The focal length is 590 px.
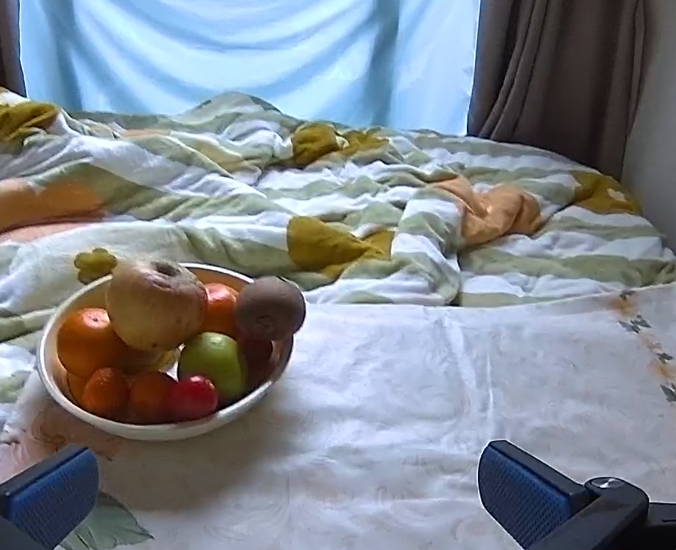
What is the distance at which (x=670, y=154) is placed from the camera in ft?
4.037

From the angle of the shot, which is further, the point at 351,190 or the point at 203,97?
the point at 203,97

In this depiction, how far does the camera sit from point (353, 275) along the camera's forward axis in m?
0.821

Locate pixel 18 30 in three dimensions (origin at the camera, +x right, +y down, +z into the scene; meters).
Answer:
(-0.815, -0.657, 1.296)

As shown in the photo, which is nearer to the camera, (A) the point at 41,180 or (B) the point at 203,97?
(A) the point at 41,180

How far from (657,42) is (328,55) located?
0.872 metres

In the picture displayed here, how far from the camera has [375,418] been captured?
418 millimetres

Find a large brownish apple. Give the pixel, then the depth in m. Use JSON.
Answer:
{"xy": [155, 303], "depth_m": 0.368}

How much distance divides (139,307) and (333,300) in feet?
1.358

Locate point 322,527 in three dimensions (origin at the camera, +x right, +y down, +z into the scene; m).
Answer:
(-0.008, 0.152, 0.336)

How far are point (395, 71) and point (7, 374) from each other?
51.07 inches

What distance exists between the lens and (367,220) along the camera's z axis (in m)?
1.023

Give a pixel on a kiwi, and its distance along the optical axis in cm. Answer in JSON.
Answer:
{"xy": [270, 307], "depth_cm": 41.1}

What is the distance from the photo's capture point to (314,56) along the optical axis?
154.6cm

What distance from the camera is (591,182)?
124.4cm

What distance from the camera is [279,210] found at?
3.068 feet

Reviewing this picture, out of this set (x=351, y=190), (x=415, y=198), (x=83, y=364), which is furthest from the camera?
(x=351, y=190)

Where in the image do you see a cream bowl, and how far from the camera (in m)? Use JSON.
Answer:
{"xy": [160, 428], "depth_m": 0.348}

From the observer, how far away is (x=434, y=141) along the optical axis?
137.0 cm

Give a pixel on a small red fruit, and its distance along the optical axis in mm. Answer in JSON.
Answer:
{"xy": [192, 396], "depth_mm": 356}

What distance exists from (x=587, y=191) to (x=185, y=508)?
44.46 inches
